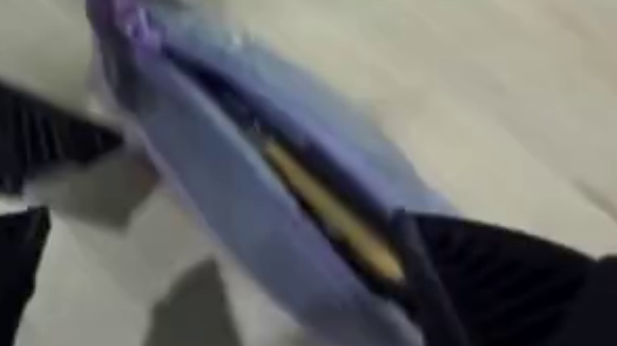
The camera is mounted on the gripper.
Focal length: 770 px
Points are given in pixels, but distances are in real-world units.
- distance the spot at [208, 221] and the spot at [53, 105]
- about 9.2 cm
- Compute the depth of the spot at [299, 221] in camera coordinates.
- about 30.9 cm
- what is distance between the spot at [299, 221] and the spot at [103, 313]
- about 12.5 cm
- Compare the spot at [208, 221] with the spot at [51, 135]: which one is closer to the camera?
- the spot at [51, 135]
